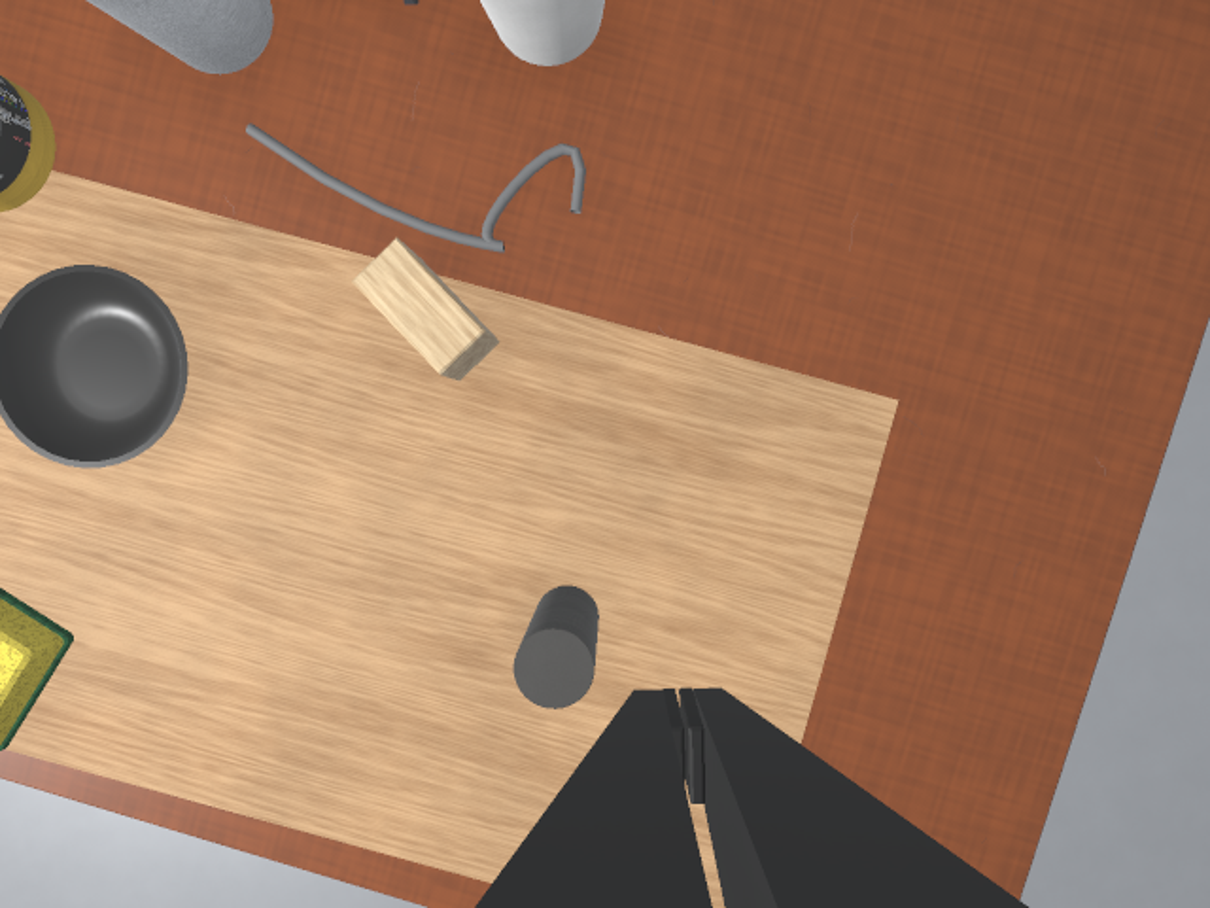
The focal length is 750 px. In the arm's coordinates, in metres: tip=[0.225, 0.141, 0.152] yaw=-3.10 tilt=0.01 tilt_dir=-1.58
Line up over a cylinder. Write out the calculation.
Cylinder: at (558, 649)
Going straight down, the gripper lands at: (638, 540)
Gap right in the picture ≈ -0.033 m
Gap up in the picture ≈ -0.029 m
Picture right, in the arm's axes = (cos(yaw), sin(yaw)) = (cos(-3.10), sin(-3.10)) = (-0.999, -0.042)
Picture up, in the arm's axes = (-sin(yaw), cos(yaw)) = (0.042, -0.999)
Move = gap right * picture right + gap up * picture up = -0.033 * (-0.999, -0.042) + (-0.029) * (0.042, -0.999) = (0.032, 0.030) m
New position = tip + move = (0.225, 0.141) + (0.032, 0.030) = (0.257, 0.171) m
Length of the move = sqrt(0.032^2 + 0.030^2) = 0.044 m
Already lined up (within 0.02 m)? 0.044 >= 0.02, so no
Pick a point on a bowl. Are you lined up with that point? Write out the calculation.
Bowl: at (89, 366)
Going straight down, the gripper lands at: (638, 540)
Gap right in the picture ≈ -0.259 m
Gap up in the picture ≈ 0.090 m
Picture right, in the arm's axes = (cos(yaw), sin(yaw)) = (cos(-3.10), sin(-3.10)) = (-0.999, -0.042)
Picture up, in the arm's axes = (-sin(yaw), cos(yaw)) = (0.042, -0.999)
Move = gap right * picture right + gap up * picture up = -0.259 * (-0.999, -0.042) + 0.090 * (0.042, -0.999) = (0.263, -0.079) m
New position = tip + move = (0.225, 0.141) + (0.263, -0.079) = (0.488, 0.062) m
Length of the move = sqrt(0.263^2 + (-0.079)^2) = 0.275 m
Lined up (within 0.02 m)? 0.275 >= 0.02, so no
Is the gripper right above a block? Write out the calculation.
Block: at (426, 311)
Going straight down, the gripper lands at: (638, 540)
Gap right in the picture ≈ -0.089 m
Gap up in the picture ≈ 0.105 m
Picture right, in the arm's axes = (cos(yaw), sin(yaw)) = (cos(-3.10), sin(-3.10)) = (-0.999, -0.042)
Picture up, in the arm's axes = (-sin(yaw), cos(yaw)) = (0.042, -0.999)
Move = gap right * picture right + gap up * picture up = -0.089 * (-0.999, -0.042) + 0.105 * (0.042, -0.999) = (0.093, -0.101) m
New position = tip + move = (0.225, 0.141) + (0.093, -0.101) = (0.318, 0.040) m
Length of the move = sqrt(0.093^2 + (-0.101)^2) = 0.137 m
Lined up (within 0.02 m)? 0.137 >= 0.02, so no
